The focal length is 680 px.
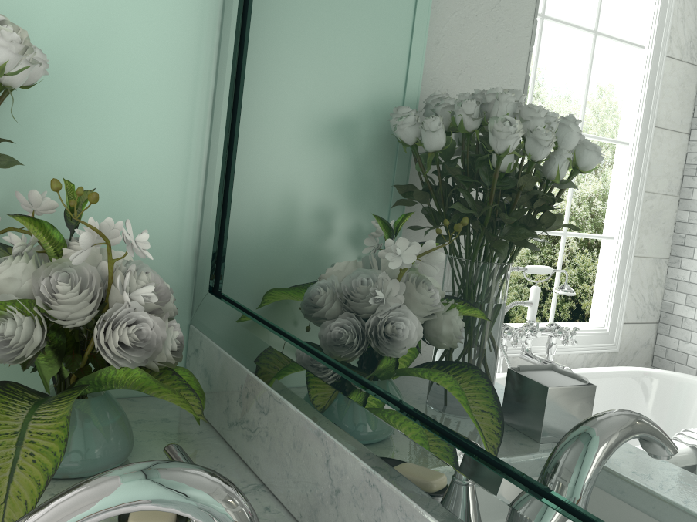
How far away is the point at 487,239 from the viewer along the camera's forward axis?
24.1 inches

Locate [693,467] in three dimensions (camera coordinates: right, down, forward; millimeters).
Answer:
(220, 132, 445)

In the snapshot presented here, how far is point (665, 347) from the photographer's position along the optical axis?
1.52ft

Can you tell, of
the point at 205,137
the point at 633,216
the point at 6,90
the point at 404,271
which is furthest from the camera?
the point at 205,137

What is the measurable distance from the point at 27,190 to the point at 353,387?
651 mm

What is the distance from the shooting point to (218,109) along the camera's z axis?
1.17m

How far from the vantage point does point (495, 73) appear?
61 cm

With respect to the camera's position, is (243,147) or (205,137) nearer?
(243,147)

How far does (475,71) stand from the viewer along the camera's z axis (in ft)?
2.07

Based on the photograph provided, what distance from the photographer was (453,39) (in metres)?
0.66

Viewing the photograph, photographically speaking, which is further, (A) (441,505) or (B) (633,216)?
(A) (441,505)

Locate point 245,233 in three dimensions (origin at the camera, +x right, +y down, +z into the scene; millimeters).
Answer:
(-163, -44, 1081)

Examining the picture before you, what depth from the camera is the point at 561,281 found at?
1.77 ft

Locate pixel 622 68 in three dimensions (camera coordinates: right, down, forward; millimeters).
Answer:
(200, -141, 496)

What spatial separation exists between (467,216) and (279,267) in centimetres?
40

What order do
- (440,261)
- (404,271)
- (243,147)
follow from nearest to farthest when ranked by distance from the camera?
(440,261), (404,271), (243,147)

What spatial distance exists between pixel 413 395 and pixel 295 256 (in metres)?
0.31

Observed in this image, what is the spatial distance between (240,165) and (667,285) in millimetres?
777

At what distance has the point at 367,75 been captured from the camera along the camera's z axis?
79 centimetres

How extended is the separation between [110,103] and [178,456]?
638 millimetres

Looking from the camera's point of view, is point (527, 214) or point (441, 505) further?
point (441, 505)

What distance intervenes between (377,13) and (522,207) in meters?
0.33

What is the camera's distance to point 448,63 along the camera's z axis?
665mm
